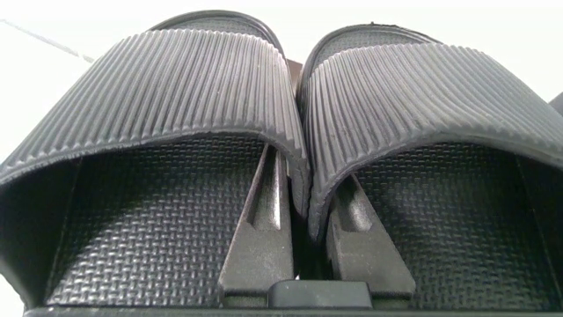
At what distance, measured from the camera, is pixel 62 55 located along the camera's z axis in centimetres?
153.3

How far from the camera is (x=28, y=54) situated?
1557mm

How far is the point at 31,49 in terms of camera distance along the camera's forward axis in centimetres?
157.0

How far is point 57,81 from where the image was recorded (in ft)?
4.813

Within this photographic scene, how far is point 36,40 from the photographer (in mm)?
1592

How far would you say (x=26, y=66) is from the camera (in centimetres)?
152.5
